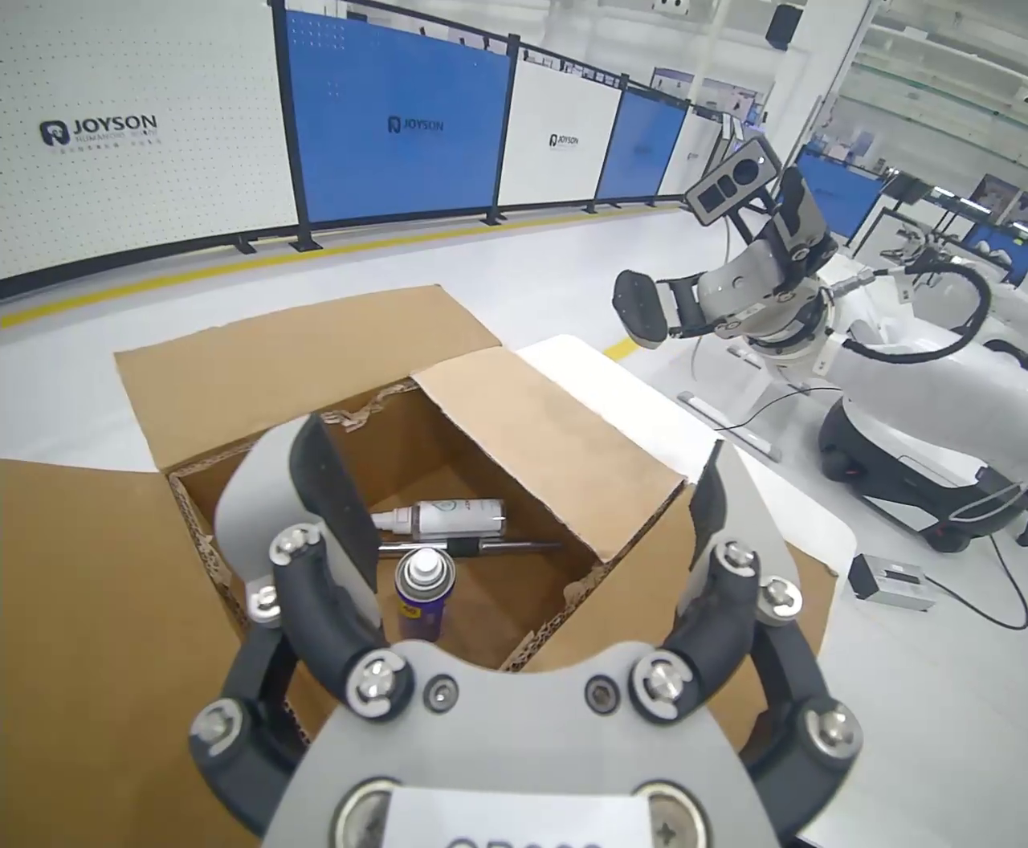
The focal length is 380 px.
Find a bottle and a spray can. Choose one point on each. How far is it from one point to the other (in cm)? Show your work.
Bottle: pixel (479, 516), depth ≈ 40.1 cm
Spray can: pixel (426, 575), depth ≈ 27.4 cm
Offset across the image ≈ 2.8 cm
Depth offset = 40.1 − 27.4 = 12.7 cm
Straight-line distance = √(offset across the image² + depth offset²) = √(2.8² + 12.7²) = 13.0 cm
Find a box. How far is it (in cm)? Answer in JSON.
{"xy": [394, 401], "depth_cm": 34.9}
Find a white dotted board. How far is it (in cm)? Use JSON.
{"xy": [190, 69], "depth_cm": 139.0}
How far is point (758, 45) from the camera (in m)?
4.909
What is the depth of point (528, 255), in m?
2.798
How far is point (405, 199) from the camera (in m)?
2.451
